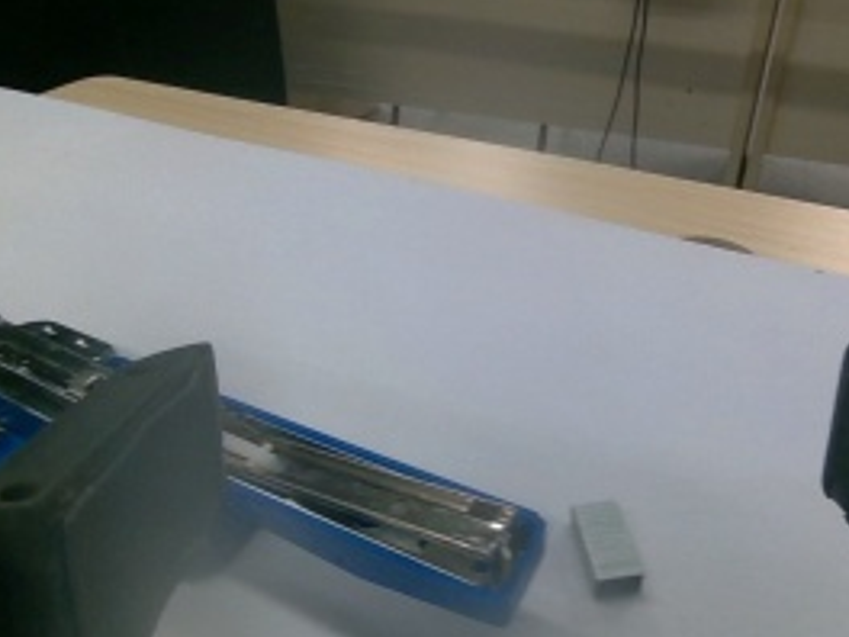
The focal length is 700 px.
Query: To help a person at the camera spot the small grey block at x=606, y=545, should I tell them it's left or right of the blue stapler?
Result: right
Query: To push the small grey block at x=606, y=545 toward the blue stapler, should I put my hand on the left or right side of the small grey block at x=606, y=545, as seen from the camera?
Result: right
